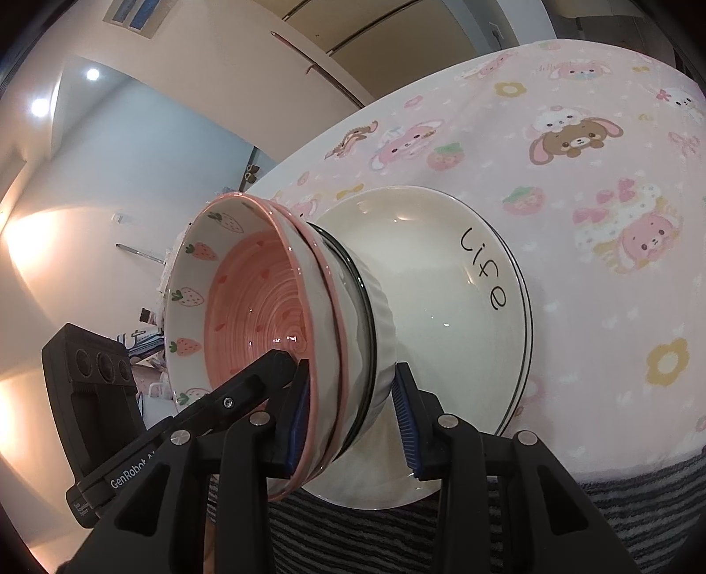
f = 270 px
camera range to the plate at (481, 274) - 128 mm
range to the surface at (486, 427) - 100 mm
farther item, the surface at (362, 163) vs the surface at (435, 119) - the surface at (362, 163)
